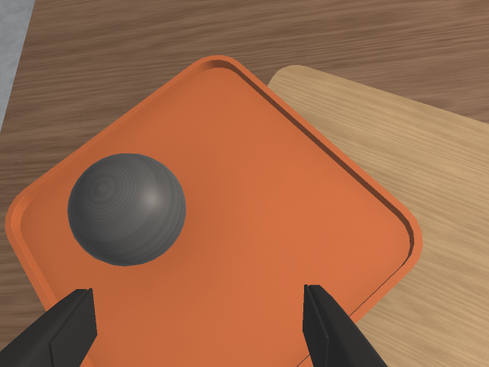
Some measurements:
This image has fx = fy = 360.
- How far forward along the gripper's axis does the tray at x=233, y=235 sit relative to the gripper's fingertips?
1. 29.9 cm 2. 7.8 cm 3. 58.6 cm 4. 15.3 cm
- 2
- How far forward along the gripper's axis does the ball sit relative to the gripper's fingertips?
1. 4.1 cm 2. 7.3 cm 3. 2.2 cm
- 1
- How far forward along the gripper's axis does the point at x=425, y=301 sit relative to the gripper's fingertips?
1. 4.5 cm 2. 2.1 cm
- 1
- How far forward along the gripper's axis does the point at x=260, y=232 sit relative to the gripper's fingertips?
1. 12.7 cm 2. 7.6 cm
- 2
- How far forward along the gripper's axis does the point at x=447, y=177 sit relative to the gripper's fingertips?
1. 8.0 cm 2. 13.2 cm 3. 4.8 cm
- 1
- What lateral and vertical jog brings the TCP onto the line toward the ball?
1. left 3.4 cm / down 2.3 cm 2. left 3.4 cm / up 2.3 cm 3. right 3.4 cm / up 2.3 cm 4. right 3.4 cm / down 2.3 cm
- 2
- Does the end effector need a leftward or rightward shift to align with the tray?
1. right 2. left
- 1
